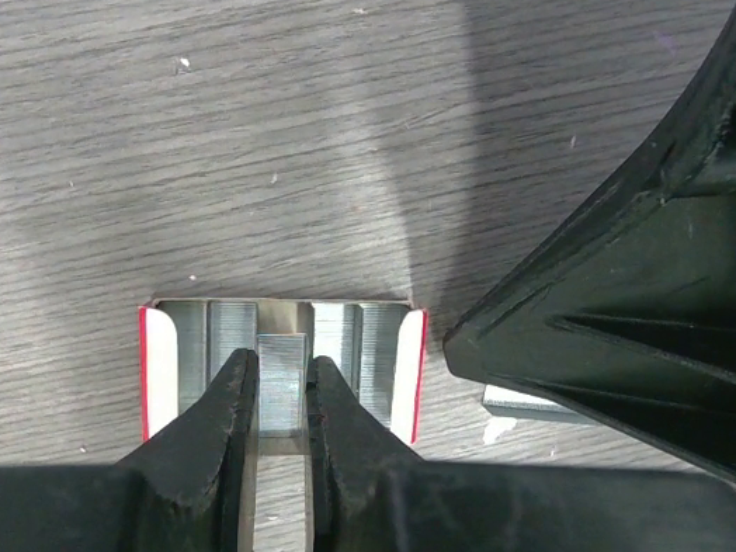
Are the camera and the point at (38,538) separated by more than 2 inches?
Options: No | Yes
No
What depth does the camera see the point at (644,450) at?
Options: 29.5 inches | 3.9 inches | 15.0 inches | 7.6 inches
7.6 inches
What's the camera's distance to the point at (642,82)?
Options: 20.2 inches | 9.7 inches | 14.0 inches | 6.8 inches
6.8 inches
